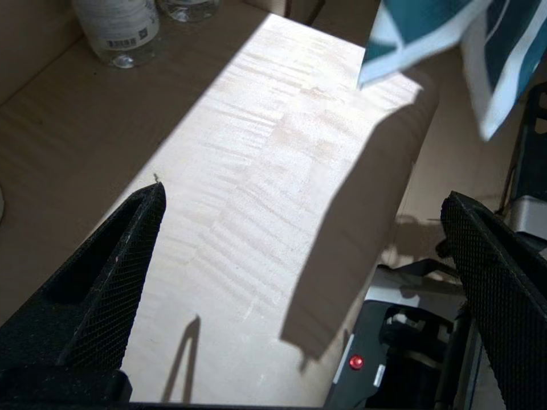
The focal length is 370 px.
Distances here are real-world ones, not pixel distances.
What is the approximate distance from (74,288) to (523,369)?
104 millimetres

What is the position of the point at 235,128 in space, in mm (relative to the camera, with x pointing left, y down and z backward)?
(35, -70, -339)

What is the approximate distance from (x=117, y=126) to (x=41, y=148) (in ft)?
0.212

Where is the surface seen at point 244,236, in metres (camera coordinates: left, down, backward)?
(0.023, 0.025, -0.290)

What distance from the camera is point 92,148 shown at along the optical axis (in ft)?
1.048

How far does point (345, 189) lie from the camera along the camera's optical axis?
0.316m

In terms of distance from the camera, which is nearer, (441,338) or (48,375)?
(48,375)

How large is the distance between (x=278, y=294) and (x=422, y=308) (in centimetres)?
64.2

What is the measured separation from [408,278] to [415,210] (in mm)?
440

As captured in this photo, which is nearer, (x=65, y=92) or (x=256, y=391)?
(x=256, y=391)

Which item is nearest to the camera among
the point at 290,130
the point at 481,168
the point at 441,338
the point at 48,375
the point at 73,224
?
the point at 48,375

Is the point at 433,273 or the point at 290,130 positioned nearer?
the point at 290,130

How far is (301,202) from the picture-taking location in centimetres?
30.7

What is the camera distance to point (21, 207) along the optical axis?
0.288 m

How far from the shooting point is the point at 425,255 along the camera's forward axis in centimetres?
113.4

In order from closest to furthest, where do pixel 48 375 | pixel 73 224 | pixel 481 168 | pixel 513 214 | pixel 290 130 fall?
pixel 48 375
pixel 73 224
pixel 290 130
pixel 513 214
pixel 481 168

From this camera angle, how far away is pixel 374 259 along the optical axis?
0.299 m

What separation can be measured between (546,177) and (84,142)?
0.521 metres

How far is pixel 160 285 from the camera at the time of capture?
0.267 meters

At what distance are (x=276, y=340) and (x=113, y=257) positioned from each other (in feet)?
0.621

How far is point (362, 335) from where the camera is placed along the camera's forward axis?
761 millimetres

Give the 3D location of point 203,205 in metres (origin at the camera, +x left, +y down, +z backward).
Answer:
(0.057, 0.000, -0.300)

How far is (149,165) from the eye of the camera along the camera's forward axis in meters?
0.314
